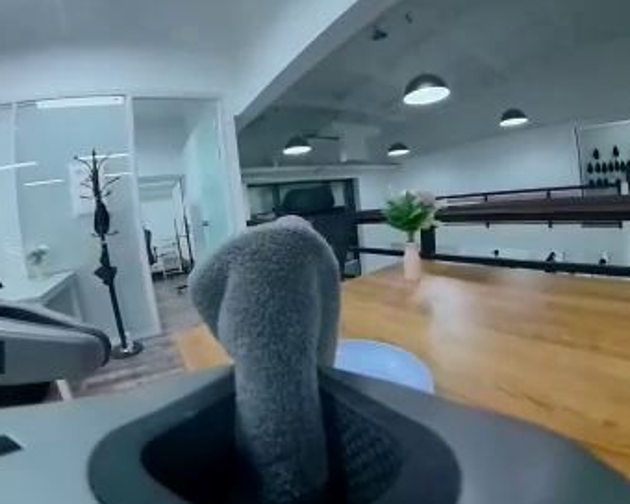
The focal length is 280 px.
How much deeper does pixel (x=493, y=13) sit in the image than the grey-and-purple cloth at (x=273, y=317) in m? 2.25 metres
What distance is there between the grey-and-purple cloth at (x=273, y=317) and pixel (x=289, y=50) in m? 2.30 metres
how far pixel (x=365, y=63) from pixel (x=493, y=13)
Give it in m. 1.89 metres
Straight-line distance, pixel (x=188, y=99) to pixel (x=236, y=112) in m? 0.53 metres
